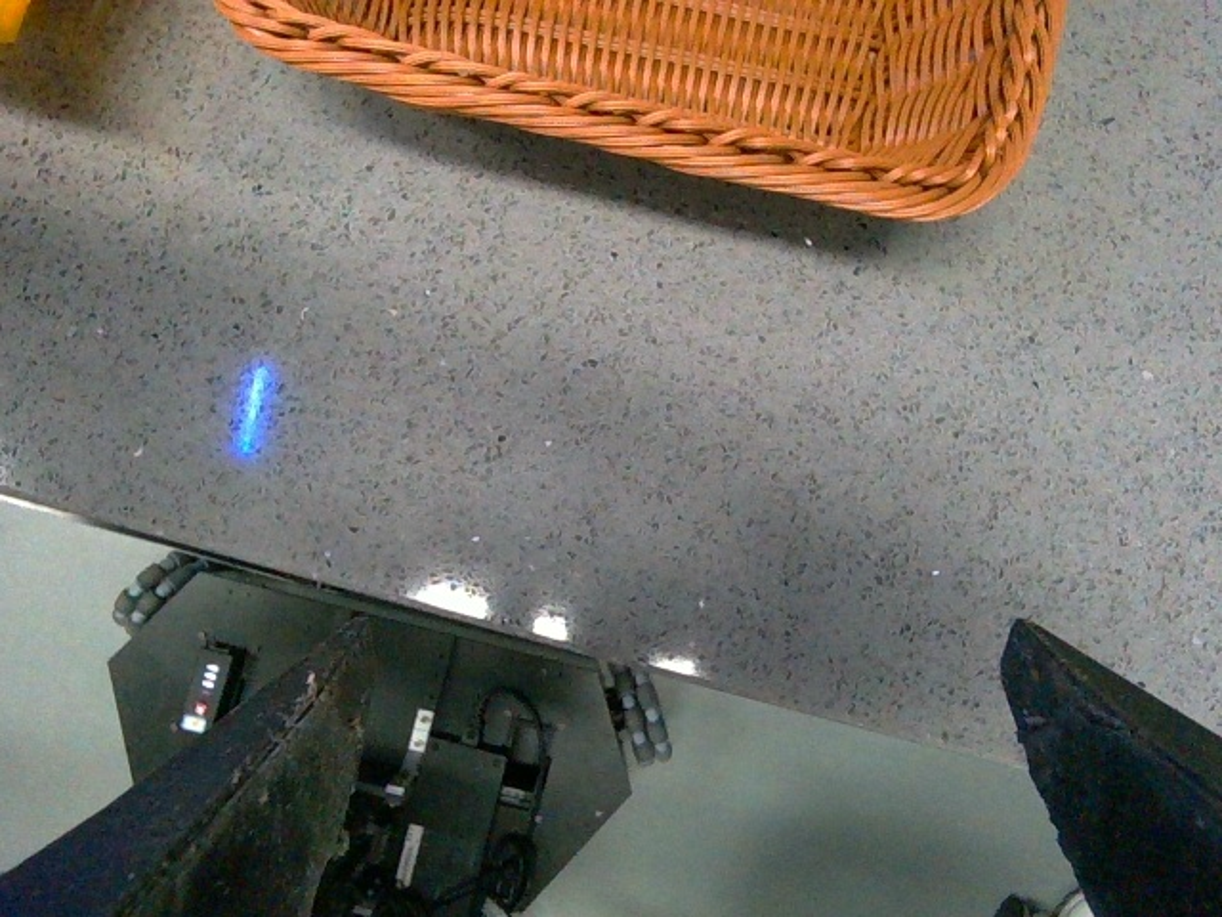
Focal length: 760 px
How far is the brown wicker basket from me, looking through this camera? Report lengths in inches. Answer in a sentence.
The distance between the lens and the brown wicker basket is 10.3 in.
